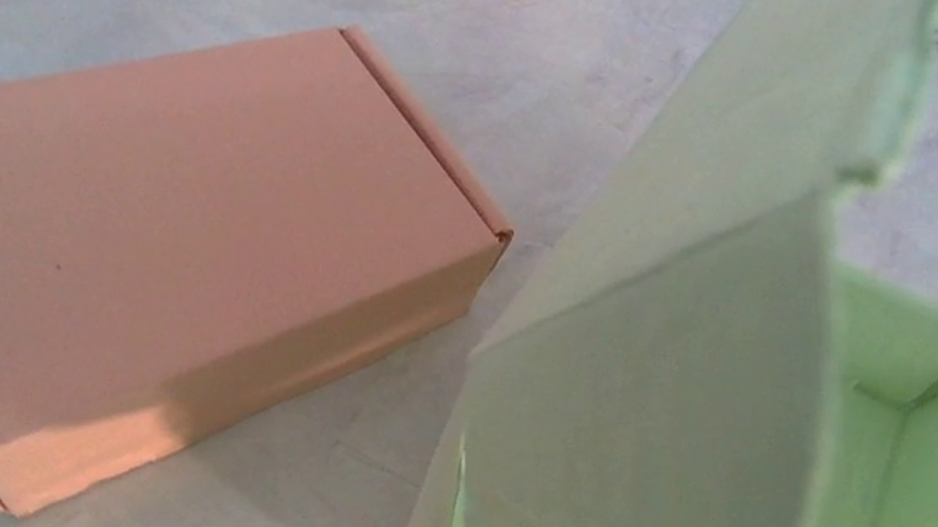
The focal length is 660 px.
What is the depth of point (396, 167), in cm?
20.4
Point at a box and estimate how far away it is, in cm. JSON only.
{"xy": [167, 243], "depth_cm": 16.8}
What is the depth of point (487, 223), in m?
0.20
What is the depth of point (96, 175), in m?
0.17
